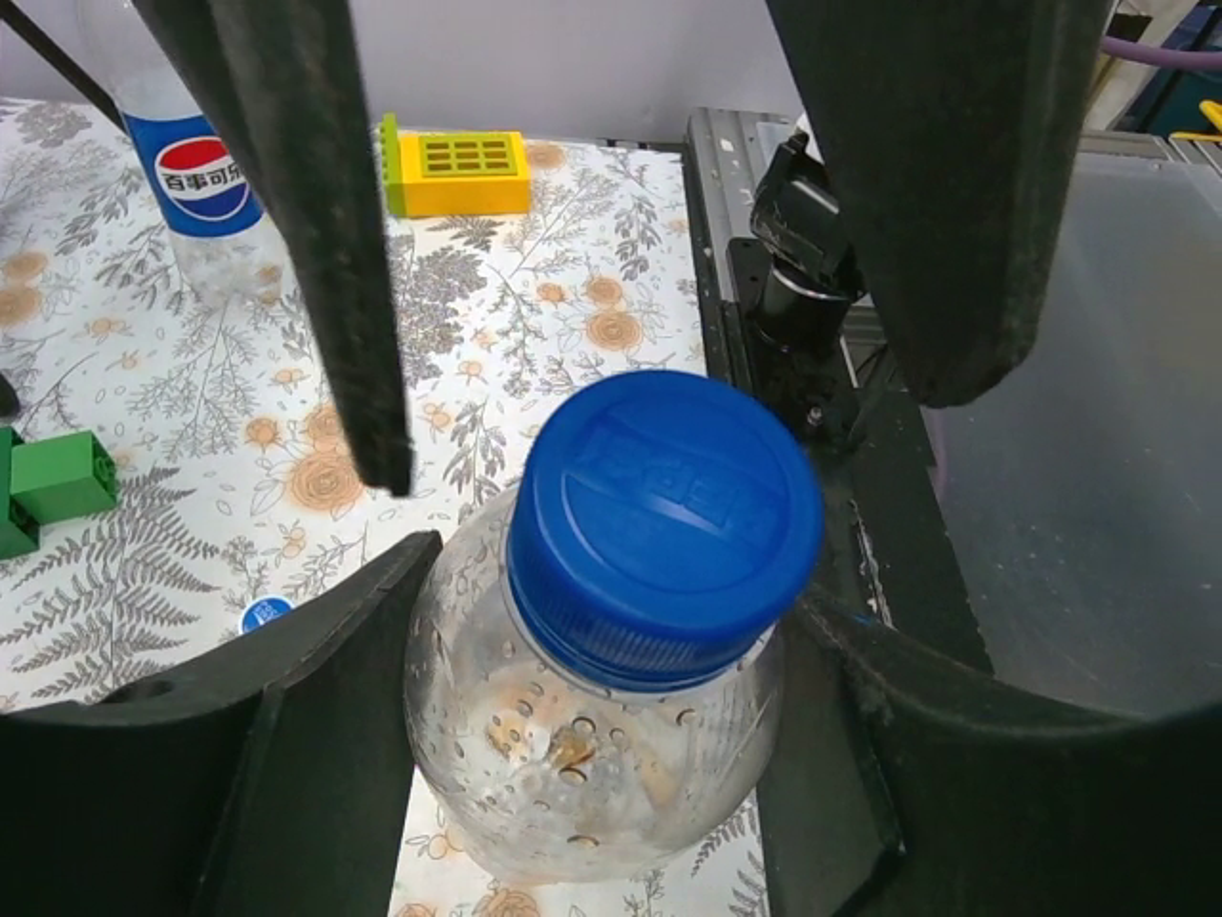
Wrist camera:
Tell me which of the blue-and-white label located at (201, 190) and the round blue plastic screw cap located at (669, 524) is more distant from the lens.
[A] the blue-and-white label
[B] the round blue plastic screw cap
A
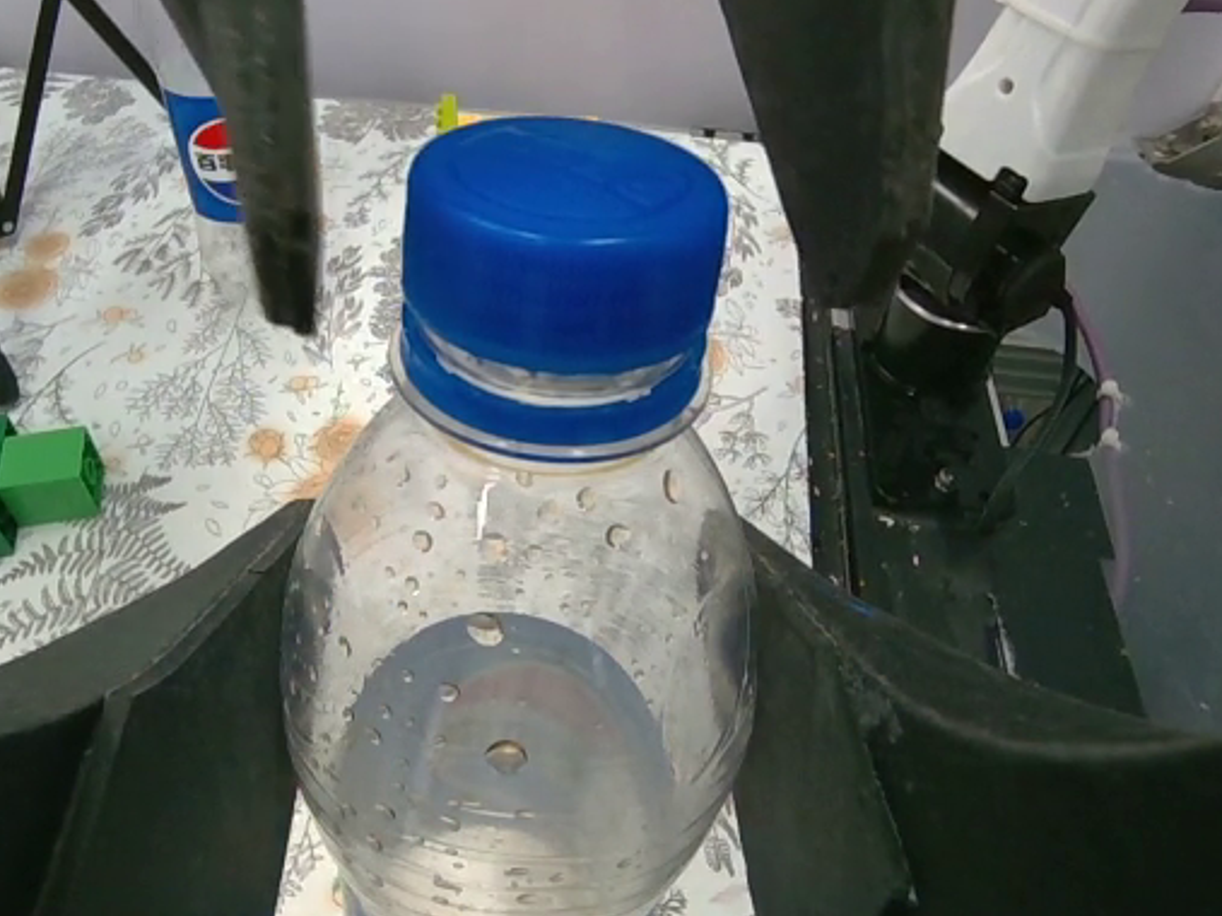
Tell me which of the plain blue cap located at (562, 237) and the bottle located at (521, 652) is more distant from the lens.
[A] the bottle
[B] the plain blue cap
A
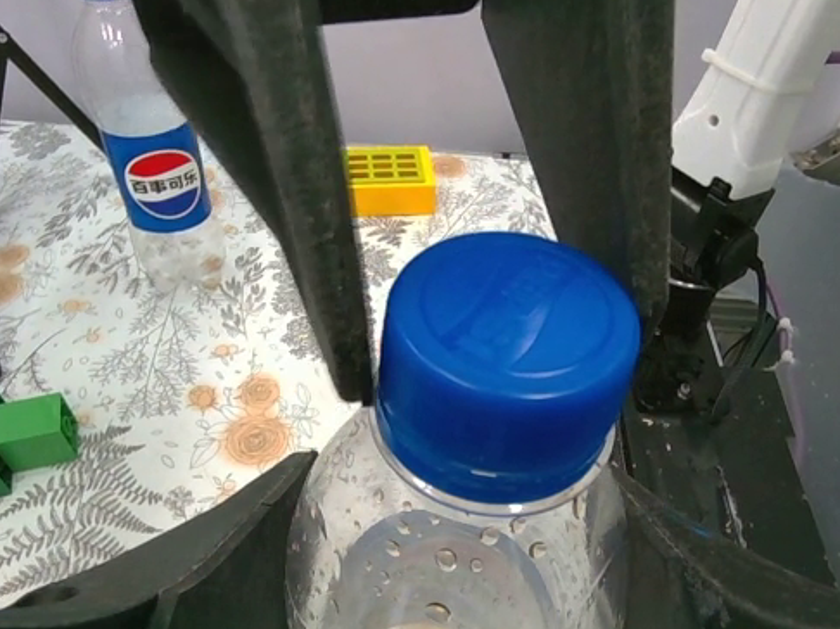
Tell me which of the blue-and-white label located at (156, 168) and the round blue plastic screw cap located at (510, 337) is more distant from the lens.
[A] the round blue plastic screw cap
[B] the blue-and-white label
B
